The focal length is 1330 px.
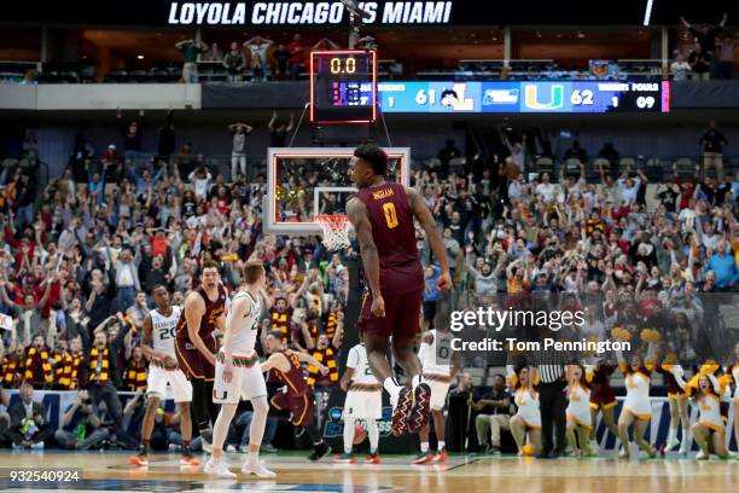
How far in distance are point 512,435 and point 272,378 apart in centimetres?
423

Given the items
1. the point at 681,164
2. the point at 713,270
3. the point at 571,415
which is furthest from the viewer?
the point at 681,164

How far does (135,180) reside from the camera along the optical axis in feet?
113

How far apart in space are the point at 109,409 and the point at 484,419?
21.1ft

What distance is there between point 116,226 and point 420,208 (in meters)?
21.2

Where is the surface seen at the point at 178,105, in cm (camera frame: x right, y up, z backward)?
(-539, 396, -3747)

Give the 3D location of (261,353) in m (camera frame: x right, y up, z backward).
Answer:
(-1.89, -1.87, -23.27)

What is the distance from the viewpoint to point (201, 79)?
37.6m

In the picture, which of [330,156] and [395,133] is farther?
[395,133]

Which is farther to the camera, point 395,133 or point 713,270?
point 395,133

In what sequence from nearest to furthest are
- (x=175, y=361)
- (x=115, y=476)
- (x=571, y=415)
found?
(x=115, y=476) → (x=175, y=361) → (x=571, y=415)

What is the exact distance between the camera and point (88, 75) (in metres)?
38.3

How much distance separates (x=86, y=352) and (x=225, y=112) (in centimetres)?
1539

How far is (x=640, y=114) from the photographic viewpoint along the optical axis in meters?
37.0

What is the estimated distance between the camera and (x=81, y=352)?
23781 mm

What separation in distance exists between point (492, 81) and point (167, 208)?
965cm

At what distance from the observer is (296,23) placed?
38219mm

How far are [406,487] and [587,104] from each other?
23.0 metres

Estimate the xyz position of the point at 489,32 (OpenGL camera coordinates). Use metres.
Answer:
(3.70, 6.61, -41.03)

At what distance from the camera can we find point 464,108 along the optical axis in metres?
35.6

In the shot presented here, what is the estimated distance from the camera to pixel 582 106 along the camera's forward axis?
115 feet

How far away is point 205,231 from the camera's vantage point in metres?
28.7

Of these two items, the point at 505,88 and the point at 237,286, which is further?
the point at 505,88
